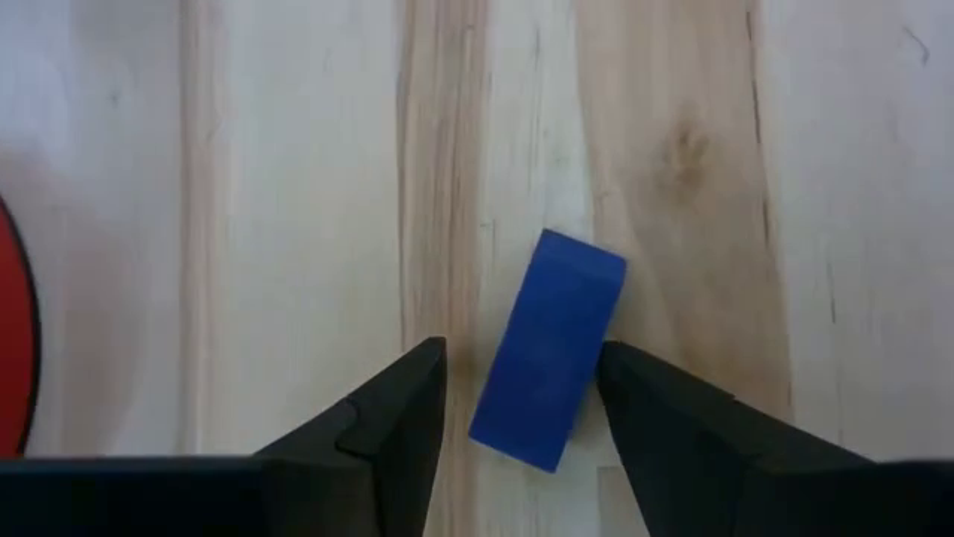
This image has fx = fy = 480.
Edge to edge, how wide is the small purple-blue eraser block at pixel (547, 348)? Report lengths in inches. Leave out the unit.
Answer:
0.7
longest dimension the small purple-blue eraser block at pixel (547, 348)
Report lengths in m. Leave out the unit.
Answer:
0.042
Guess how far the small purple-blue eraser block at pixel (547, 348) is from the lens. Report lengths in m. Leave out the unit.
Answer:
0.089
